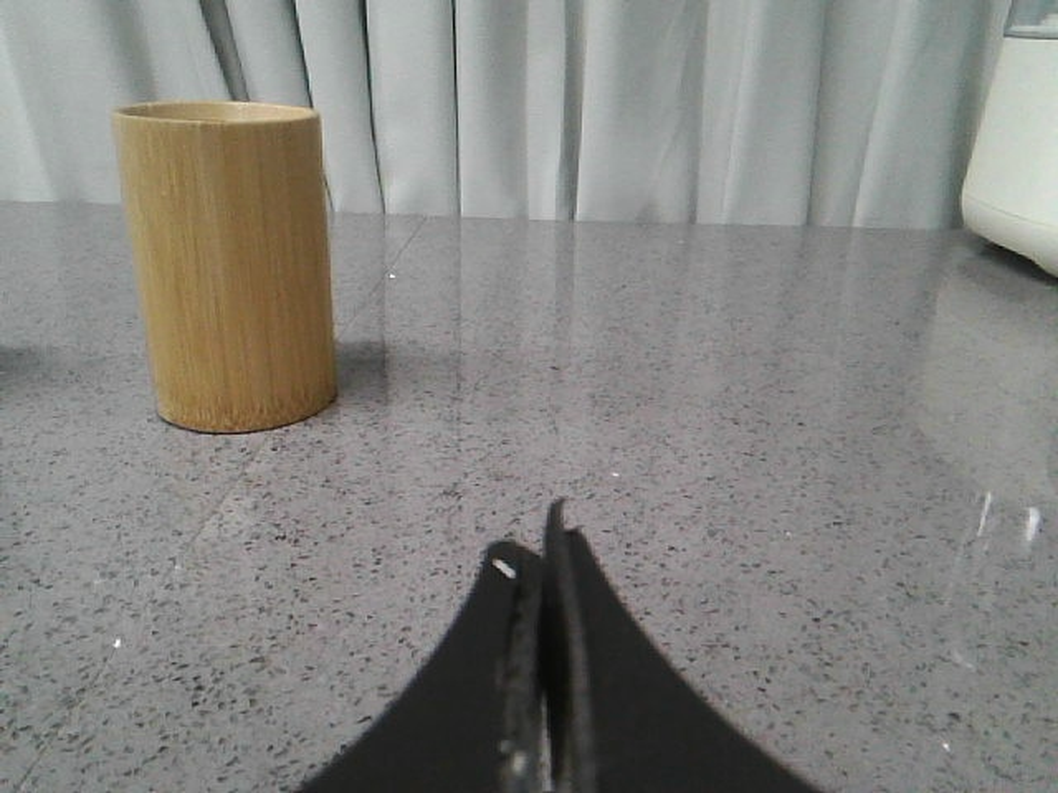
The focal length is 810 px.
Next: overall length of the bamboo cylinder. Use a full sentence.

The longest side of the bamboo cylinder is approximately 14.9 cm.

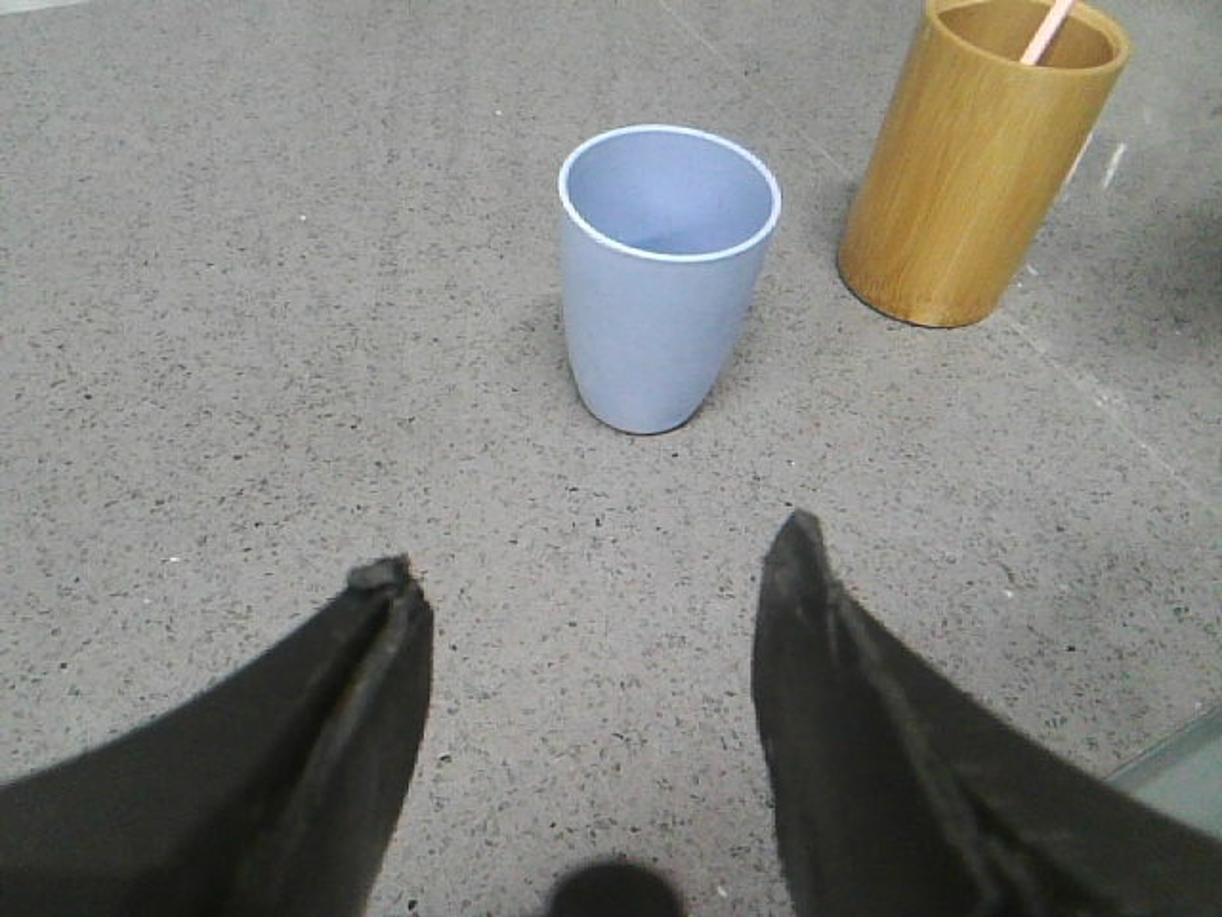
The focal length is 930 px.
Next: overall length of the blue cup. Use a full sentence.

The longest side of the blue cup is approximately 11.7 cm.

